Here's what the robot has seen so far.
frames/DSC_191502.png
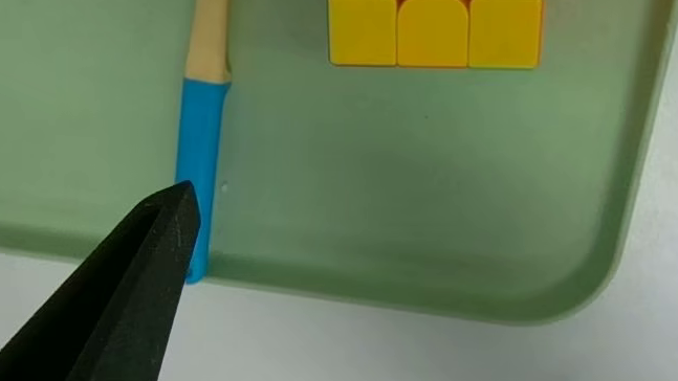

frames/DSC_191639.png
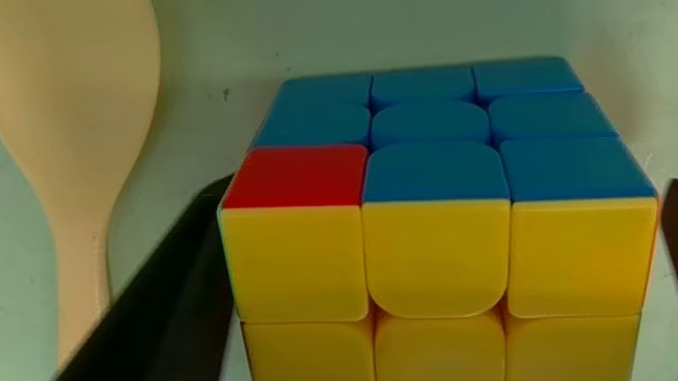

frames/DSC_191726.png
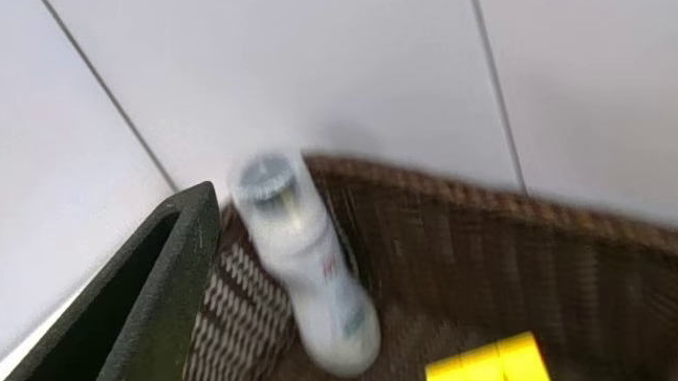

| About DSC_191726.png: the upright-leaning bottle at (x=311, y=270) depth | 0.363 m |
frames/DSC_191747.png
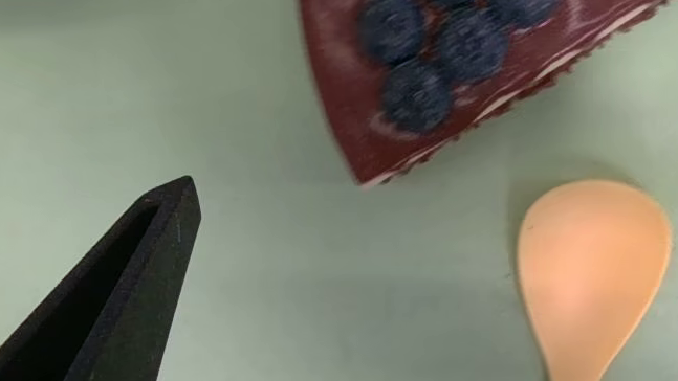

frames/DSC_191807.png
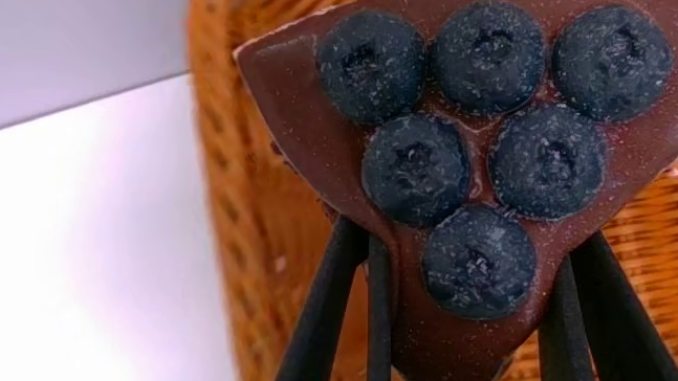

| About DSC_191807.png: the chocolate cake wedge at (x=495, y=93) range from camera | 0.082 m |
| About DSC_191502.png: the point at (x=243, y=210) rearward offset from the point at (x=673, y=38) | 0.057 m |
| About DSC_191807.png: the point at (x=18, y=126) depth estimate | 0.323 m |
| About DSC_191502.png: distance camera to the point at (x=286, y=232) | 0.267 m |
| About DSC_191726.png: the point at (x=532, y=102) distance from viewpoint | 0.316 m |
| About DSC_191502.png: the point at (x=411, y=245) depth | 0.258 m |
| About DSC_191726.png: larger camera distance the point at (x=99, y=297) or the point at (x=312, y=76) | The point at (x=312, y=76) |
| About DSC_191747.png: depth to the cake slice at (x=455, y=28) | 0.148 m |
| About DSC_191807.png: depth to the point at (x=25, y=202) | 0.313 m |
